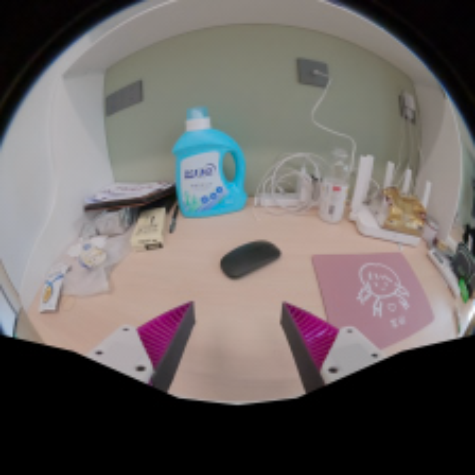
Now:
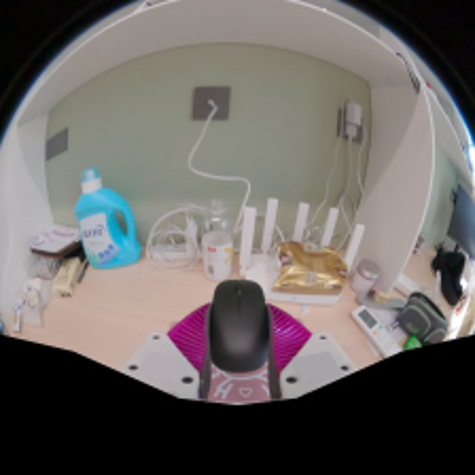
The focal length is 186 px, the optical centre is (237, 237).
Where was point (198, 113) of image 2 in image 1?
[304, 79]
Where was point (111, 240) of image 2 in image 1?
[221, 182]
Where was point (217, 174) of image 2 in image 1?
[323, 131]
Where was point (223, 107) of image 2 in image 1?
[325, 78]
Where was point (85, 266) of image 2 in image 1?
[174, 216]
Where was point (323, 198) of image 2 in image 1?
[397, 162]
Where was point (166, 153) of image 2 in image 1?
[276, 107]
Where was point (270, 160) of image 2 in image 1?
[361, 125]
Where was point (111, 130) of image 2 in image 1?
[210, 80]
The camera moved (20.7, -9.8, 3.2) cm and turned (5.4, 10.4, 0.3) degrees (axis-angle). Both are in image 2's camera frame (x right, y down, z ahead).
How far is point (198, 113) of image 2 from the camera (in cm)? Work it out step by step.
Same point in image 1: (304, 79)
Lens distortion: too large to triangulate
Depth ≈ 36.2 cm
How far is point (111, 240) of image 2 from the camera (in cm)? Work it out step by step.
Same point in image 1: (221, 182)
Lens distortion: too large to triangulate
Depth ≈ 39.6 cm
